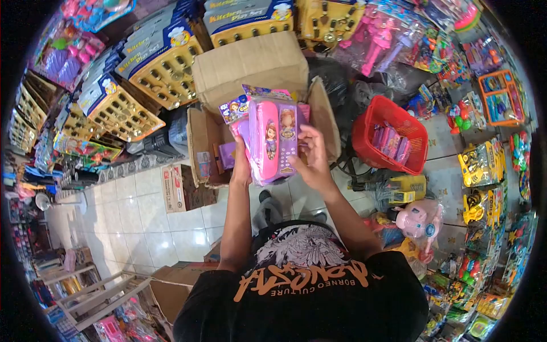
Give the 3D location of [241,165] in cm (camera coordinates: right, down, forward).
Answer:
(-7.4, -1.5, 39.0)

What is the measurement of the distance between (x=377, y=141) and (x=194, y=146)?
2.781ft

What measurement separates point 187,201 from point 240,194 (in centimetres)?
68.6

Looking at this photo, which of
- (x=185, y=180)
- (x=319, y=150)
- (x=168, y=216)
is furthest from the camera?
(x=168, y=216)

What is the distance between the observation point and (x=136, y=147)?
1106mm

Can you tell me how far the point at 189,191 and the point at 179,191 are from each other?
62 mm

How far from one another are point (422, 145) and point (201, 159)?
1.065 metres

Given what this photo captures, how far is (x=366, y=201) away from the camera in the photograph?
141.8 centimetres

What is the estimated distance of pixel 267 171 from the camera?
1.158 ft

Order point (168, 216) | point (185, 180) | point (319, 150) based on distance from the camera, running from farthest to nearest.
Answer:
point (168, 216), point (185, 180), point (319, 150)

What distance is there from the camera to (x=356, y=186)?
134.3 cm

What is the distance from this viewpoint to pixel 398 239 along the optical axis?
1.036 meters

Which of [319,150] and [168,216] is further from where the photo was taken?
[168,216]

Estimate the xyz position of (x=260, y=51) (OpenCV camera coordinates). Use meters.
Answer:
(-0.048, -0.406, 0.493)

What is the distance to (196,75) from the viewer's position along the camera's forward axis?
0.499 m

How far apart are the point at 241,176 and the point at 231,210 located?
8.9cm

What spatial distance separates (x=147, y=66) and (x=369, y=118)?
90.1 centimetres

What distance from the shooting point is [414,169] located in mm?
748

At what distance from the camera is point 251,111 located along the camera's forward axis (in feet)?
1.092

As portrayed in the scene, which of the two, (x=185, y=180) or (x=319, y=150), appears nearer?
(x=319, y=150)

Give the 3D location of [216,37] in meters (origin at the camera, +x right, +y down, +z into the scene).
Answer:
(-0.200, -0.466, 0.454)

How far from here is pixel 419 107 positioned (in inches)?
35.84
